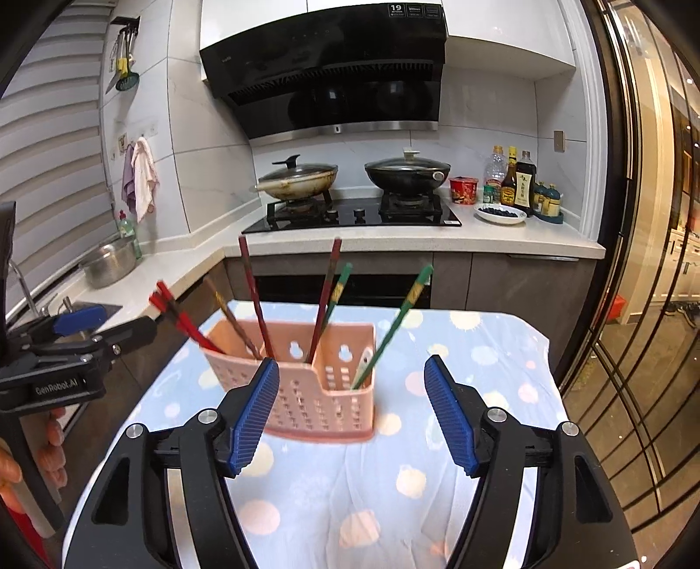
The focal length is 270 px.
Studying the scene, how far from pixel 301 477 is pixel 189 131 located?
3.552 feet

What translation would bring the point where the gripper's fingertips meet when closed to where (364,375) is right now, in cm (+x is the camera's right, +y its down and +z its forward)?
(1.2, 5.0, 15.0)

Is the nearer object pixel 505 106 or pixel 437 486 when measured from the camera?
pixel 437 486

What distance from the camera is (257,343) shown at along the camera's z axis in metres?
0.31

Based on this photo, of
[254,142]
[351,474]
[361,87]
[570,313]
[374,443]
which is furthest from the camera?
[254,142]

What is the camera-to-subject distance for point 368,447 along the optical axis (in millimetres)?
297

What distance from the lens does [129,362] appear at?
460 mm

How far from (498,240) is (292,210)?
764mm

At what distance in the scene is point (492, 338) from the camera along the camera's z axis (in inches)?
17.37

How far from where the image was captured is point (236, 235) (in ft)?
3.01

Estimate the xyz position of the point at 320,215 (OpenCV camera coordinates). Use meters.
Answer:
(-0.117, -0.296, 0.987)

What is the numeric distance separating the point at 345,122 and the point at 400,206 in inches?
19.18

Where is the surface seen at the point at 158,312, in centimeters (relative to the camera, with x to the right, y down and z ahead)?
(-48.8, 4.6, 55.6)

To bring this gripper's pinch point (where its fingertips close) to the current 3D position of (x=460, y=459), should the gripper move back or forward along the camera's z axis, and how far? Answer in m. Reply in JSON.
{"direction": "back", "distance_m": 0.060}

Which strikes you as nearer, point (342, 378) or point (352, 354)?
point (352, 354)

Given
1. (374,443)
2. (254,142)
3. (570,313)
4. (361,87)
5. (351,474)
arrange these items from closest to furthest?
(351,474)
(374,443)
(570,313)
(361,87)
(254,142)

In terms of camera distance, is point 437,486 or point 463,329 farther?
point 463,329

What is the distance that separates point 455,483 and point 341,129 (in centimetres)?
127.3

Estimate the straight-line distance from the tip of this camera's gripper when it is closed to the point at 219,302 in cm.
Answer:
18.6

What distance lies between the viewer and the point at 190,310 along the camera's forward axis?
0.70 m

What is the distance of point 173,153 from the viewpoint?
0.68m

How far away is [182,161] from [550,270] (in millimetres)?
1309

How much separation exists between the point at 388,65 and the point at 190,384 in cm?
110.7

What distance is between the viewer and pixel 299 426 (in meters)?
0.30

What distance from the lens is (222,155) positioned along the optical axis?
96.4 cm

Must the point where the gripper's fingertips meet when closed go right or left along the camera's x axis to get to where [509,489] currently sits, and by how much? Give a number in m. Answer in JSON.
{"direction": "right", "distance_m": 0.038}

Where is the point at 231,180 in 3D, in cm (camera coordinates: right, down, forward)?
(-54.5, -51.1, 106.2)
